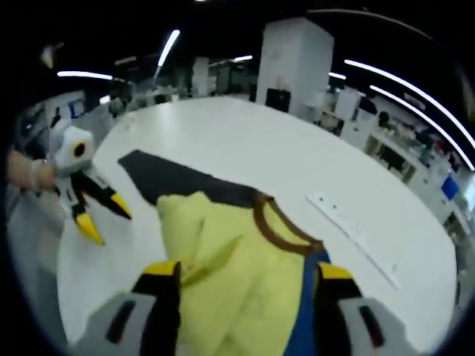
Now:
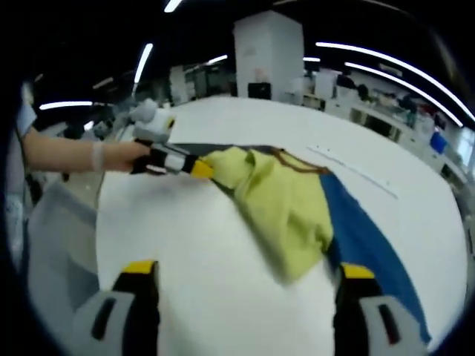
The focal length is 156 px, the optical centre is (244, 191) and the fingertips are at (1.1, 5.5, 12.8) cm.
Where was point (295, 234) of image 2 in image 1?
out of view
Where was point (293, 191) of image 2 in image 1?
[255, 291]
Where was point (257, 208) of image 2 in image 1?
[194, 315]
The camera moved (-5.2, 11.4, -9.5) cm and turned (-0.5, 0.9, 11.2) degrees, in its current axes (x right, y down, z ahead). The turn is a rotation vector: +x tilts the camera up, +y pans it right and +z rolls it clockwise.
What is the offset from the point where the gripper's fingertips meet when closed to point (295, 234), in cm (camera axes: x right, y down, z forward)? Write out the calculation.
Match in image 1: out of view, so can't triangulate
Estimated depth ≈ 19.0 cm
Right of the camera ≈ 6.6 cm
Down from the camera ≈ 5.6 cm
From the fingertips = (right, down, depth) − fingertips = (6.6, 5.6, 19.0) − (1.1, 5.5, 12.8) = (5.5, 0.1, 6.2) cm
Between the fingers? no
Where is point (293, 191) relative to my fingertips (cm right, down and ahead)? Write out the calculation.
Match in image 1: (255, 291)
Lens distortion: too large to triangulate
Estimated depth ≈ 26.5 cm
Right of the camera ≈ 8.7 cm
Down from the camera ≈ 0.0 cm
From the fingertips = (right, down, depth) − fingertips = (8.7, 0.0, 26.5) − (1.1, 5.5, 12.8) = (7.6, -5.5, 13.7) cm
Between the fingers? no
